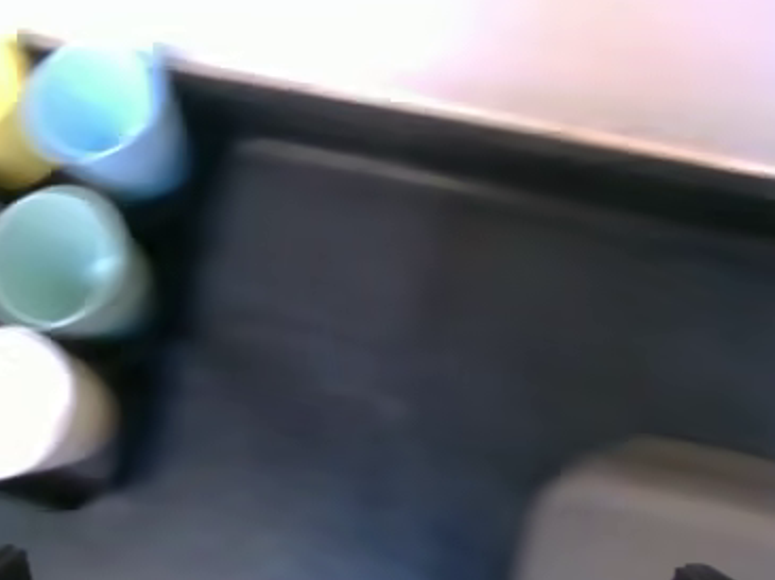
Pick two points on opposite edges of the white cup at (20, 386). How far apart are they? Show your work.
True span: about 7.2 cm
Endpoints: (20, 328), (20, 474)
Apparent span = 474 - 328 = 146 px
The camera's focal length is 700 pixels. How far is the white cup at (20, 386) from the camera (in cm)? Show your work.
Depth = focal length * true span / apparent span = 700 * 7.2 / 146 = 34.5 cm
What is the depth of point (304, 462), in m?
0.410
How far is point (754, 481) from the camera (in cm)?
38.8
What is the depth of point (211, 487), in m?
0.413
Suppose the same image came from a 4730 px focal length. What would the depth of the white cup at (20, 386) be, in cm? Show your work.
Depth = focal length * true span / apparent span = 4730 * 7.2 / 146 = 233.3 cm
